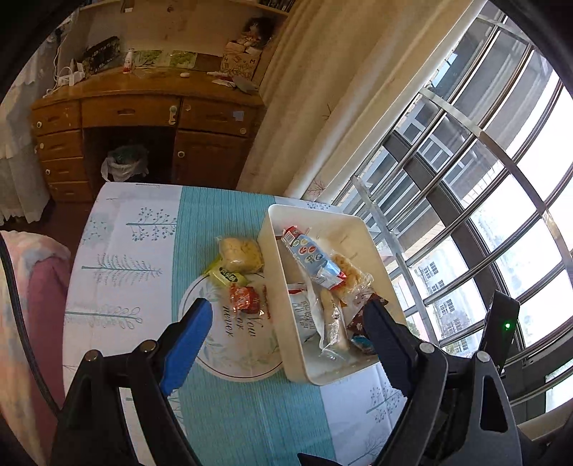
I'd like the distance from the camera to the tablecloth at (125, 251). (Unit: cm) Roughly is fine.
32 centimeters
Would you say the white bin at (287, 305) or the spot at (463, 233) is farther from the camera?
The spot at (463, 233)
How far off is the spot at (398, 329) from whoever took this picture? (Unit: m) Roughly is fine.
0.09 meters
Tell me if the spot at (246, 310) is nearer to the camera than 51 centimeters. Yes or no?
Yes
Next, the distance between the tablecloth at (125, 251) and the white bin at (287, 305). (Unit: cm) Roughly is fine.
30 centimeters
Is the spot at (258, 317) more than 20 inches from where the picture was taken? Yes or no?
No
